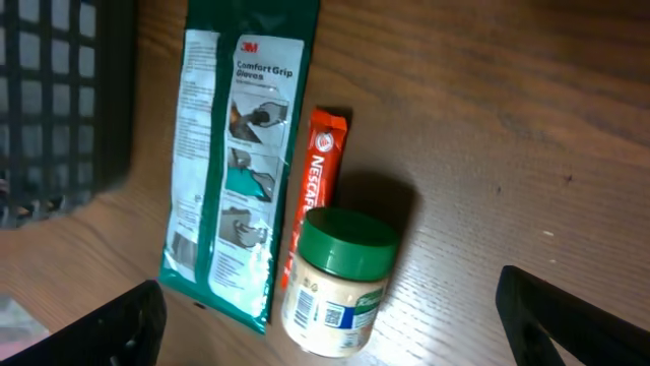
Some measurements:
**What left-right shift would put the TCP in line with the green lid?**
15 mm to the right

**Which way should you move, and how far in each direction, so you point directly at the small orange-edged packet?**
4 mm to the right; 5 mm up

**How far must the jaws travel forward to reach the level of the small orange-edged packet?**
About 175 mm

